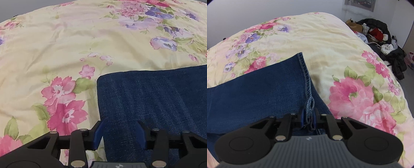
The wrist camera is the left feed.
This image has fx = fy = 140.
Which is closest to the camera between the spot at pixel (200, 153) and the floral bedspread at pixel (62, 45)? spot at pixel (200, 153)
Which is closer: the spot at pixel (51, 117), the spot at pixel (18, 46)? spot at pixel (51, 117)
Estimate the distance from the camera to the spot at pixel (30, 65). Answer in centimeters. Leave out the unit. 30.4
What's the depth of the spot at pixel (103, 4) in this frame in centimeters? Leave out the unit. 52.5
